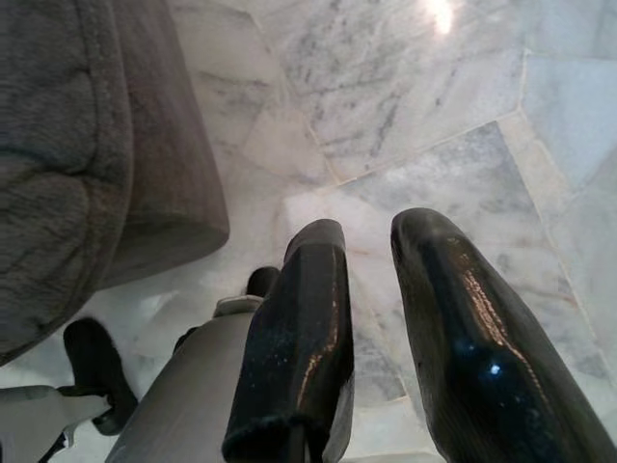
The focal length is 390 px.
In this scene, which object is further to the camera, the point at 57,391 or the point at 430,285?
the point at 57,391

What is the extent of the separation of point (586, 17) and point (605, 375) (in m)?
0.62

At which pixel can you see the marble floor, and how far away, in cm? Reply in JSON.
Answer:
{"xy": [405, 105], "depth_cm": 64.4}

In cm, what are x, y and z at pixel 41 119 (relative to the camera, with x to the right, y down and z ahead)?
(-7.2, -2.9, 10.4)

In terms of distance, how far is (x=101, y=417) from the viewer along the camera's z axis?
23.32 inches

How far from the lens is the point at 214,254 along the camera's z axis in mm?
625

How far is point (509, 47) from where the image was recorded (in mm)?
656

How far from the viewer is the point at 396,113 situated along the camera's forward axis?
2.111 ft

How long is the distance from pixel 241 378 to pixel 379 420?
654 mm

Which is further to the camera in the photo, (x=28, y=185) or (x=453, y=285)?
(x=28, y=185)

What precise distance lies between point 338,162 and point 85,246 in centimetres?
55.1

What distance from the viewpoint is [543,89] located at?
0.66 meters

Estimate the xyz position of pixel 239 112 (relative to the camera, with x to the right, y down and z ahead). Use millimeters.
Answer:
(-110, -188, 636)

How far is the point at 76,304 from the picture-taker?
0.391 ft

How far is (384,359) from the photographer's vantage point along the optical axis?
24.87 inches

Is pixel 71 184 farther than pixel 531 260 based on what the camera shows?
No

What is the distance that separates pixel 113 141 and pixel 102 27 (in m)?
0.04

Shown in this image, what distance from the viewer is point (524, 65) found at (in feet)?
2.16
